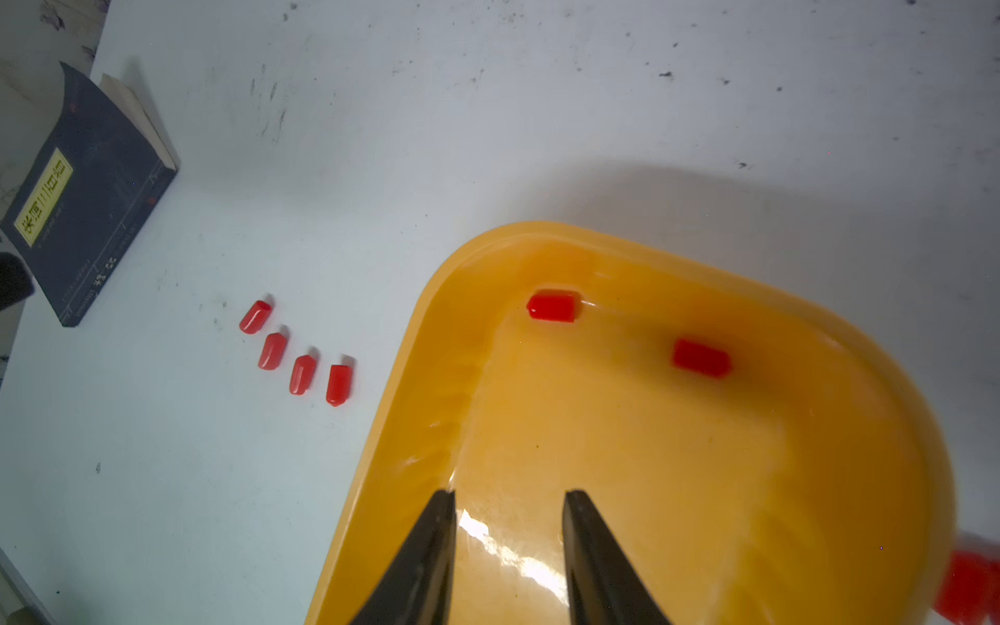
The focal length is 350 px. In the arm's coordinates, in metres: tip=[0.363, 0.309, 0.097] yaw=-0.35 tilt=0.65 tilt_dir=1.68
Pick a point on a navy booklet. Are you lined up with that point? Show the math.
Navy booklet: at (102, 172)
Going straight down, the gripper lands at: (558, 438)
Offset right in the picture ≈ -0.372 m
Offset up in the picture ≈ 0.175 m
Picture right, in the arm's axes = (cos(yaw), sin(yaw)) = (cos(-0.35), sin(-0.35)) = (0.939, -0.343)
Picture up, in the arm's axes = (-sin(yaw), cos(yaw)) = (0.343, 0.939)
Move = offset right × picture right + offset up × picture up = -0.372 × (0.939, -0.343) + 0.175 × (0.343, 0.939) = (-0.289, 0.292) m
Target = tip + move = (0.363, 0.309) + (-0.289, 0.292) = (0.074, 0.601) m
Distance to move = √((-0.289)² + 0.292²) = 0.411 m
Lined up (within 0.02 m)? 0.411 ≥ 0.02, so no
